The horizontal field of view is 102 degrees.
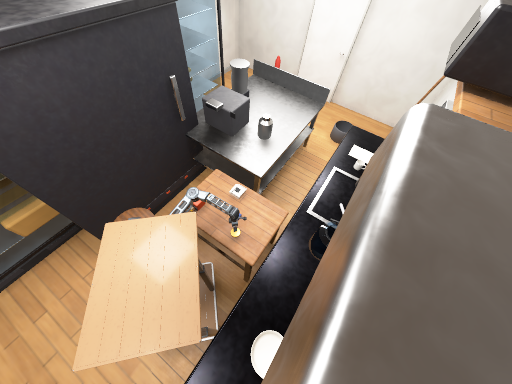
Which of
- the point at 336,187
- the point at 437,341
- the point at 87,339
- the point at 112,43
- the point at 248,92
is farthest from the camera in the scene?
the point at 248,92

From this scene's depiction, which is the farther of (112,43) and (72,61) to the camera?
(112,43)

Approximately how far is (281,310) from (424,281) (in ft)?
5.219

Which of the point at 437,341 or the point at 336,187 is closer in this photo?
the point at 437,341

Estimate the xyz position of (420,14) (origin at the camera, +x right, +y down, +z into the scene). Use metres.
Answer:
(2.512, -2.711, 3.157)

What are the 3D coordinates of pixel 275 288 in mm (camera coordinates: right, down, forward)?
(154, 764, 1636)

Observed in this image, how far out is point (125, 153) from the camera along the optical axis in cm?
201.5

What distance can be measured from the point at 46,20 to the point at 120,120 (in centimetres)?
73.8

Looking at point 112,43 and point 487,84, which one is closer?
point 487,84

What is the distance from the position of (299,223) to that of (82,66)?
6.723ft

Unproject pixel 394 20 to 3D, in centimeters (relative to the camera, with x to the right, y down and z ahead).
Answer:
(224.8, -278.4, 335.5)

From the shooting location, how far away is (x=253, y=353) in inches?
54.17

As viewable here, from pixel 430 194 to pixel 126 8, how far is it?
2.049 meters

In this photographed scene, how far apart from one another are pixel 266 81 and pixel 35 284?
405.0 cm

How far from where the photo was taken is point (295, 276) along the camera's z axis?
169.9 centimetres

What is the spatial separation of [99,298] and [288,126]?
258.1cm

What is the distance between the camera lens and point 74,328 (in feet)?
6.951

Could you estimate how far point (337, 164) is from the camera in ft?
8.029

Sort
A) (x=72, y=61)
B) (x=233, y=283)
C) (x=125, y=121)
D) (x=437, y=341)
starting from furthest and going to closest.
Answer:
(x=233, y=283)
(x=125, y=121)
(x=72, y=61)
(x=437, y=341)

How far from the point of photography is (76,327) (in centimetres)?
212.4

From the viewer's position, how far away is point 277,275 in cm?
169.3

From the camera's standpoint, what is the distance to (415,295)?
178 mm

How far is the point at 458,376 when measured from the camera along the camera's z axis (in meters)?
0.149
